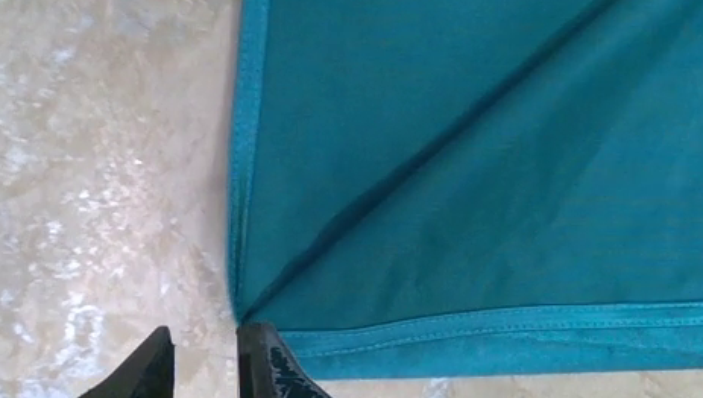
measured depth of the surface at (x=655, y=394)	0.277 m
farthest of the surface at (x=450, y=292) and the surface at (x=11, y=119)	the surface at (x=450, y=292)
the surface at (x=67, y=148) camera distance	0.205 m
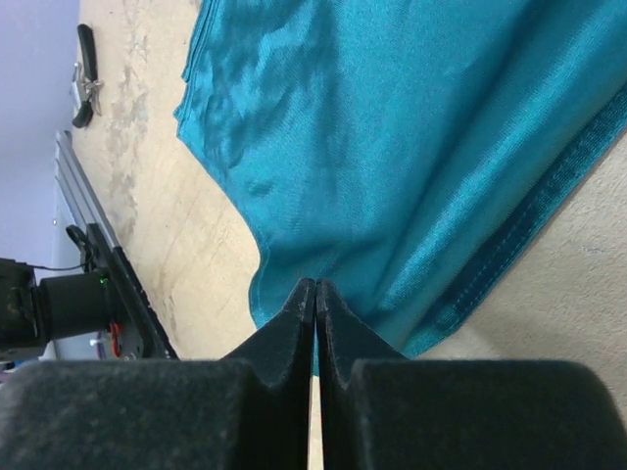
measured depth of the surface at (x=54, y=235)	0.686 m
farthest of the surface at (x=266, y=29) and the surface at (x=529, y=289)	the surface at (x=266, y=29)
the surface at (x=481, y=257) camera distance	0.142 m
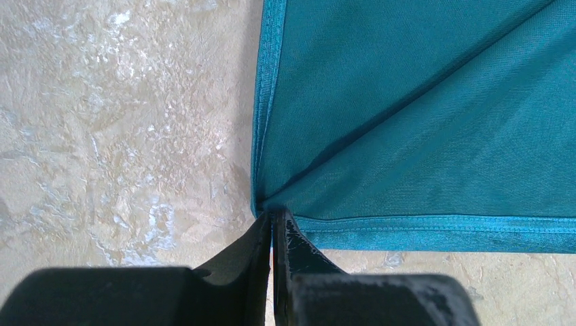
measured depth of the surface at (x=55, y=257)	0.161 m
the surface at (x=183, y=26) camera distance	0.118 m
